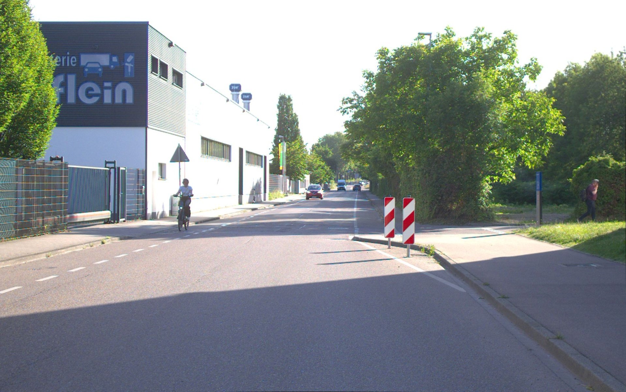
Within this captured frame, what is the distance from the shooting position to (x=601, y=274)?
727 inches

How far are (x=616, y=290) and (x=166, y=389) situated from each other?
30.1ft

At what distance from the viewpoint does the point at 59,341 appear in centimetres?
1101

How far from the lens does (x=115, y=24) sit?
153 feet

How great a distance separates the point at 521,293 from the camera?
15.6 metres

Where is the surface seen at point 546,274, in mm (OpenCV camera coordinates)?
(3975, 1371, 18805)

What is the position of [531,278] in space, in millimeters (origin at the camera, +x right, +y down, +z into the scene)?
(3583, 1389, 18157)

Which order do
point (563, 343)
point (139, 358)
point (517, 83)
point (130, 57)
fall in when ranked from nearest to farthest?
point (139, 358) < point (563, 343) < point (130, 57) < point (517, 83)

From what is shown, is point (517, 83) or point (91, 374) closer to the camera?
point (91, 374)

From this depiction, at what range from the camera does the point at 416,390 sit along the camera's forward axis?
8583 mm

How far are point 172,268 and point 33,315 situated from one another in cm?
729

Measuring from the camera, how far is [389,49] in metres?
50.2

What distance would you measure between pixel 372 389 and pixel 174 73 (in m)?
43.9

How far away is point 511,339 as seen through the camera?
11562 mm

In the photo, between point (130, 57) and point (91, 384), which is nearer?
point (91, 384)

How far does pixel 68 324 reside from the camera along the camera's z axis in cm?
1234

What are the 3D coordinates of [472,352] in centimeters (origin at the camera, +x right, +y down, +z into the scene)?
(153, 151, 1057)

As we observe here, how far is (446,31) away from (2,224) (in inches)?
1122

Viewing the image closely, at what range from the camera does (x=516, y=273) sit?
62.3 ft

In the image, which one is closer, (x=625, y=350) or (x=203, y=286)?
(x=625, y=350)

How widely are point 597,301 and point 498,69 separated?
110 feet

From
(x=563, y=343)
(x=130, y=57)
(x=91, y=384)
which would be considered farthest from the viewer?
(x=130, y=57)

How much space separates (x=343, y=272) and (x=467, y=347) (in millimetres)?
9378
